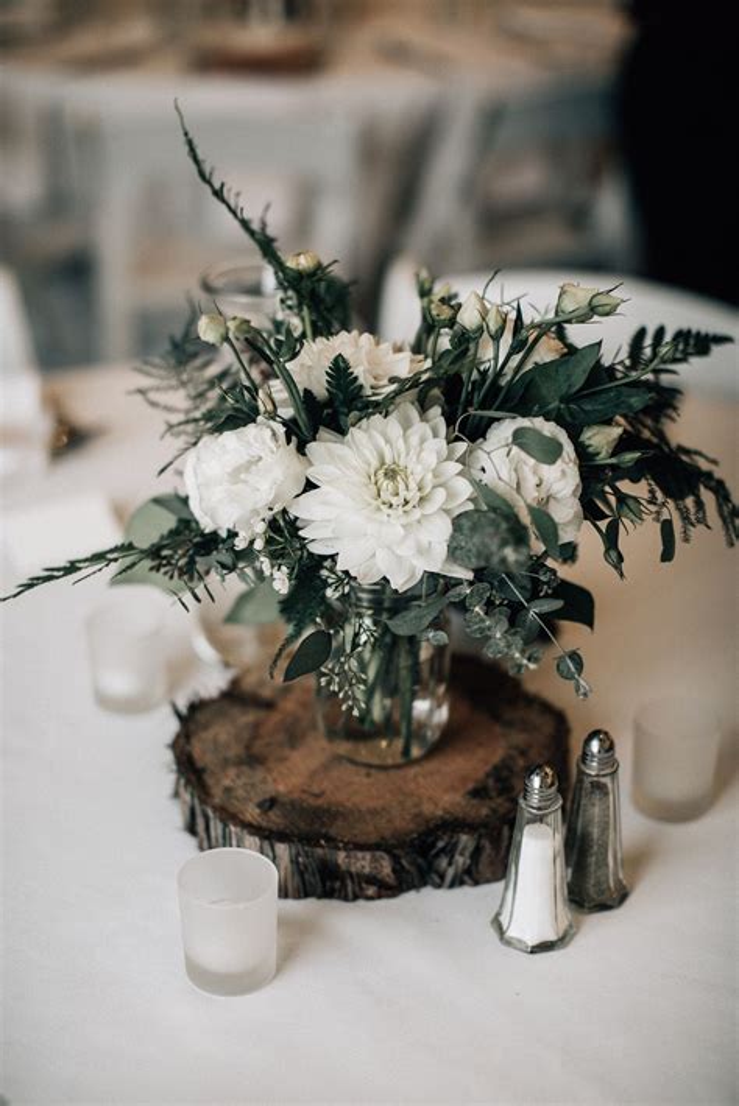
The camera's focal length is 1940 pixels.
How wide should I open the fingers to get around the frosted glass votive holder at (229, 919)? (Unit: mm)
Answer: 51 mm
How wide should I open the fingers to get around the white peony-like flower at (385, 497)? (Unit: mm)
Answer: 95 mm
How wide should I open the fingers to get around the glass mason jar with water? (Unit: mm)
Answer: 77 mm
